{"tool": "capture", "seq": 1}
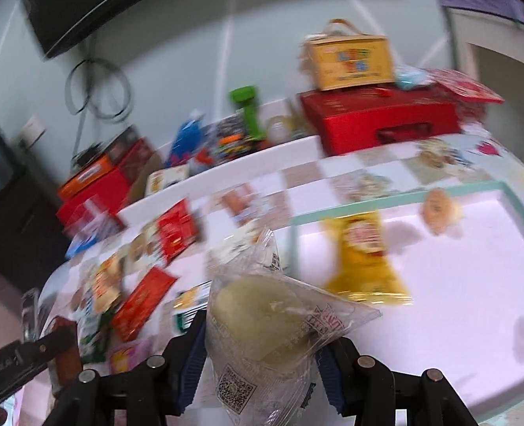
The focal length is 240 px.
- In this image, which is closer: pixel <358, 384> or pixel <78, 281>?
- Pixel <358, 384>.
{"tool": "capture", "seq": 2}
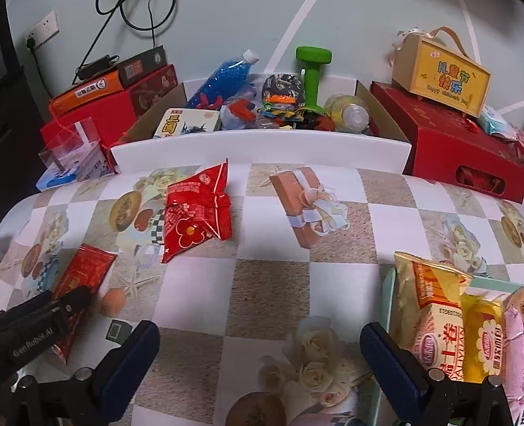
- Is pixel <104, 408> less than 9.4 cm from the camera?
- Yes.
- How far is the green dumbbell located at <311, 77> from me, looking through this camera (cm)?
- 44.5 cm.
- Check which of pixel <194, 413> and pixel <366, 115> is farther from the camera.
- Pixel <366, 115>.
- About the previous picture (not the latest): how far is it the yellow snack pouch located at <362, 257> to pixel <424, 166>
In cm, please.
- 22.7 cm.
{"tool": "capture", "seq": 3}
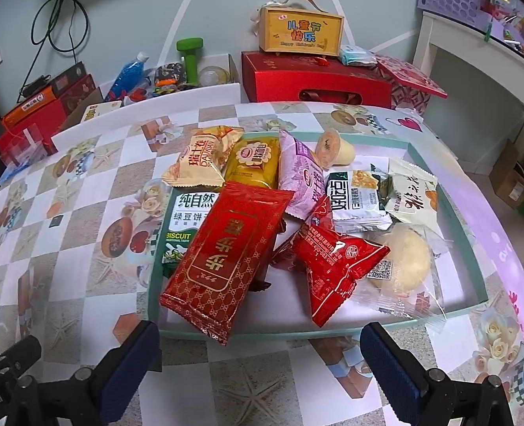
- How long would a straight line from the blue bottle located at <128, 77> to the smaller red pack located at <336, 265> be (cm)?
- 67.8 cm.
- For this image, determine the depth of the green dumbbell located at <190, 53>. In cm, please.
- 53.5 cm.
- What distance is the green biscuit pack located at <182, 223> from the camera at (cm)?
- 19.5 cm.
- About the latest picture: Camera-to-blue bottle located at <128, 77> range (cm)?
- 50.6 cm.
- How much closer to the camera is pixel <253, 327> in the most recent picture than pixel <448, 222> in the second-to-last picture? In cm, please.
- 4.4 cm.
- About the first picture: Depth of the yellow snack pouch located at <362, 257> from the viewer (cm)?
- 18.1 cm.
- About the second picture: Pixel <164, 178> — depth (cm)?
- 26.5 cm.
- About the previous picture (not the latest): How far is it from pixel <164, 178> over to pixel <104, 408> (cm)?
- 25.1 cm.
